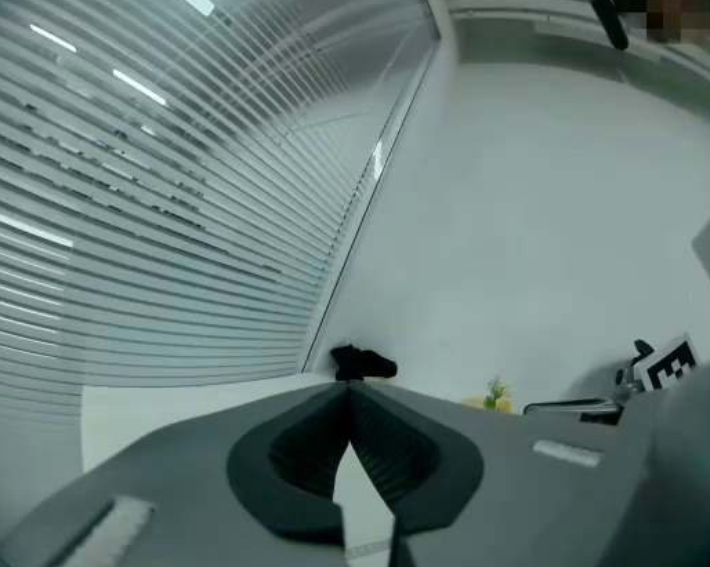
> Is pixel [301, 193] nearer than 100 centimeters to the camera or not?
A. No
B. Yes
B
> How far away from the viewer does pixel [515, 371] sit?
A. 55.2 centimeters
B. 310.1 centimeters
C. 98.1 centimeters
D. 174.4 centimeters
A
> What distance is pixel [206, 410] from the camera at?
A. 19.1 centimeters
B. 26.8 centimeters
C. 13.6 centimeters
B
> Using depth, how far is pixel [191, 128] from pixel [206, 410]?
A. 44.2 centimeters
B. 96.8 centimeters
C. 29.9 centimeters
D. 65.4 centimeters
A
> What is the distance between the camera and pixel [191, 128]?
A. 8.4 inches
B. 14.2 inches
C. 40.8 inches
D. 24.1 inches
A
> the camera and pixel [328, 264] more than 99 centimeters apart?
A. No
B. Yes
A
